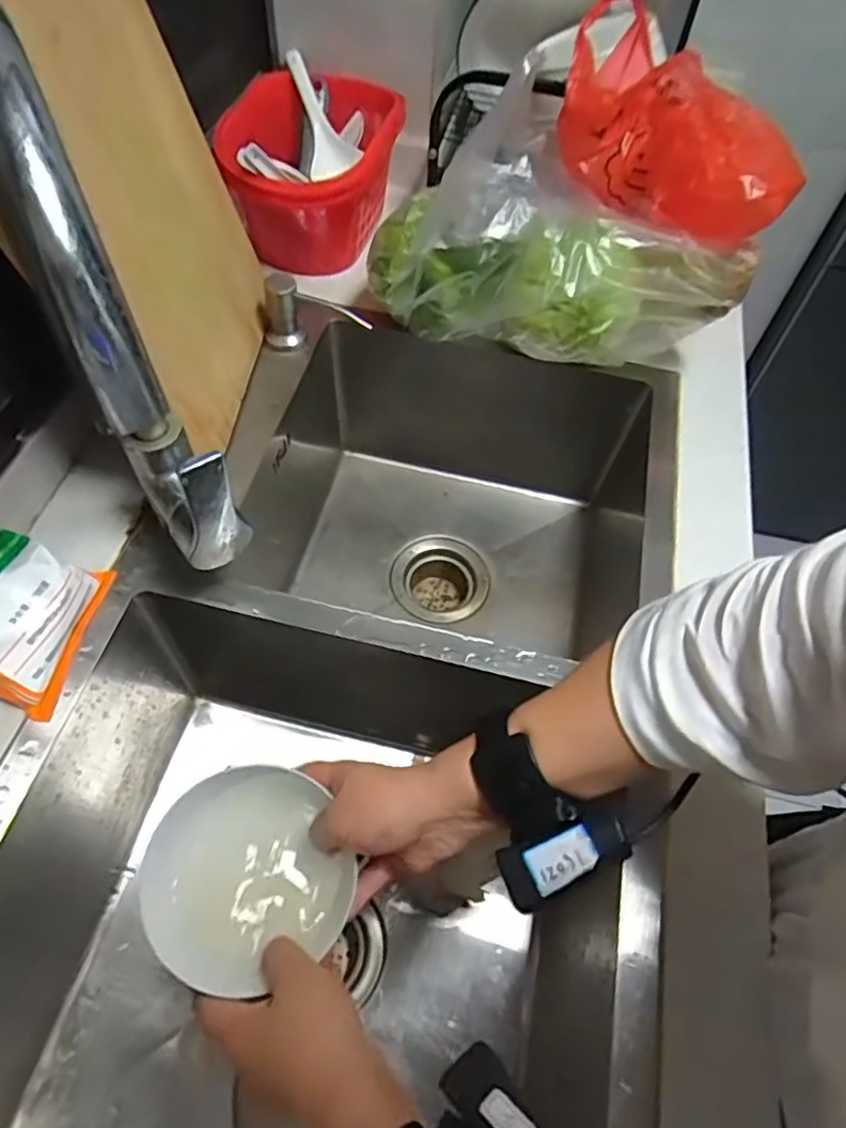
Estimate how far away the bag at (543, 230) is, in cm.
58.1
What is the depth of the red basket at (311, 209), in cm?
71.8
